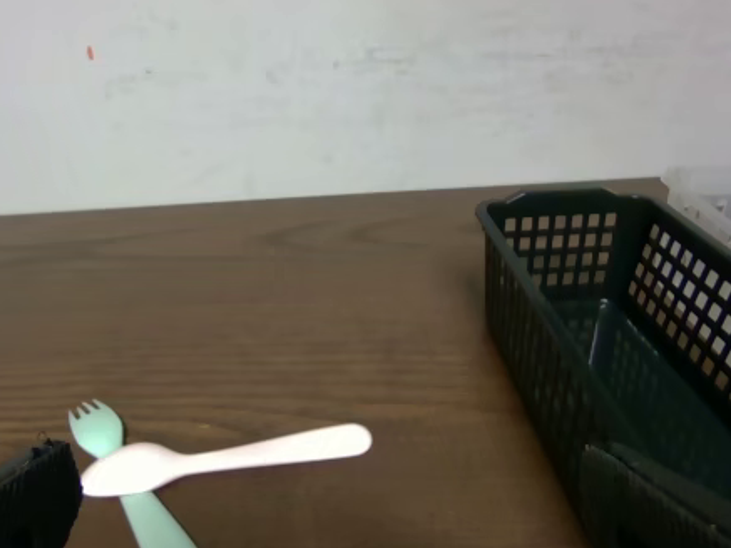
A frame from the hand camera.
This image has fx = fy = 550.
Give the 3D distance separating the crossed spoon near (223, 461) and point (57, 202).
The distance is about 43.9 centimetres.
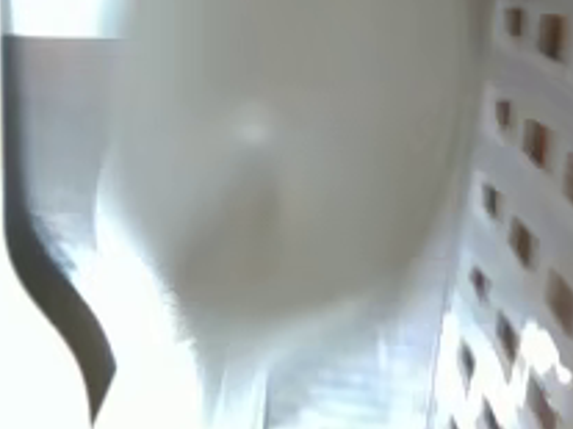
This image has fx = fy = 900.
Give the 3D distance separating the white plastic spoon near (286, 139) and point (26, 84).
The distance is about 4.7 centimetres.
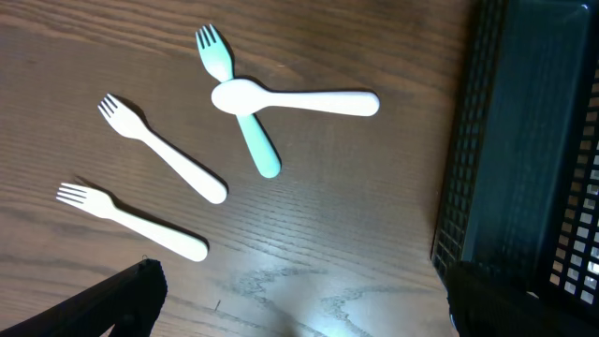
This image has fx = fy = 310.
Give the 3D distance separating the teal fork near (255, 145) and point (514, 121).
The distance is about 24.3 centimetres.
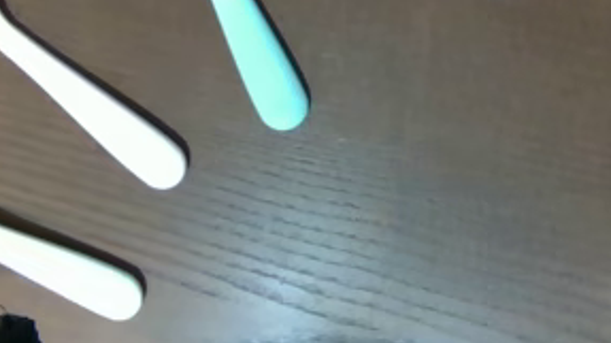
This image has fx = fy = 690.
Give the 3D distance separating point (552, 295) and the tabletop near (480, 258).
The distance is about 3.6 centimetres.
